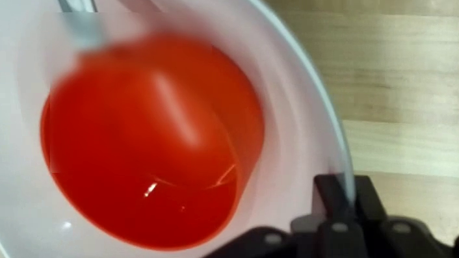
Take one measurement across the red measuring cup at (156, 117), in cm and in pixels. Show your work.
Physical size ≈ 10.0 cm
Edge pixels: (105, 231), (194, 37)
Apparent size = √((194 - 105)² + (231 - 37)²) = 213 px
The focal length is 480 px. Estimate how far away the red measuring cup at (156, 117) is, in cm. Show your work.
Depth = focal length · physical size / apparent size = 480 · 10.0 / 213 = 22.5 cm
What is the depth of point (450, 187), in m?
0.245
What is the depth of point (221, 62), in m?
0.199
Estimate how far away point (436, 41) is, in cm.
22.9
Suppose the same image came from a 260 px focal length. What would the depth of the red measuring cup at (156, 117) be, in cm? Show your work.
Depth = focal length · physical size / apparent size = 260 · 10.0 / 213 = 12.2 cm
